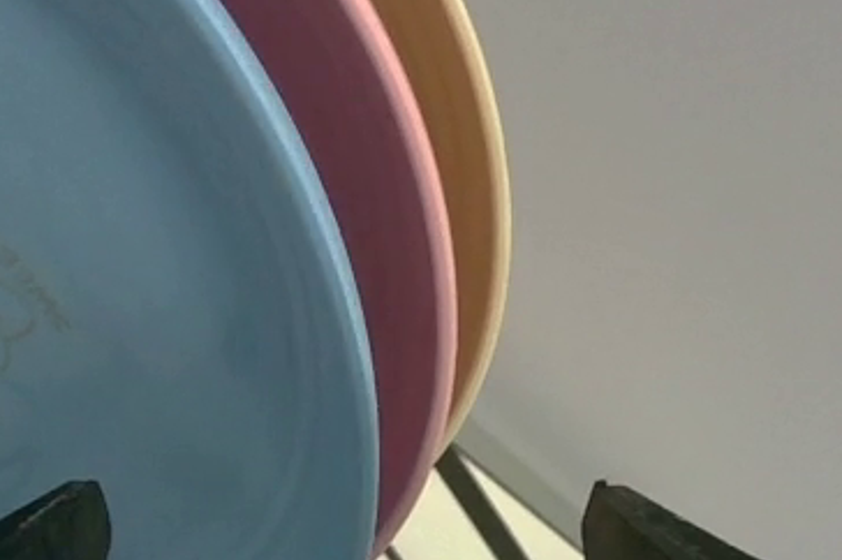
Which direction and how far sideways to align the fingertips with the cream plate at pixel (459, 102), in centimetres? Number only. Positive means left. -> -1.9
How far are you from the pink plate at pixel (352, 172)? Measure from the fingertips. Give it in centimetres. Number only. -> 5.3
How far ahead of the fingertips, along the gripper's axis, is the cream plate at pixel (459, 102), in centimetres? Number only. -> 4.8
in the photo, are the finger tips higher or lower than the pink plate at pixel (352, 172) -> lower
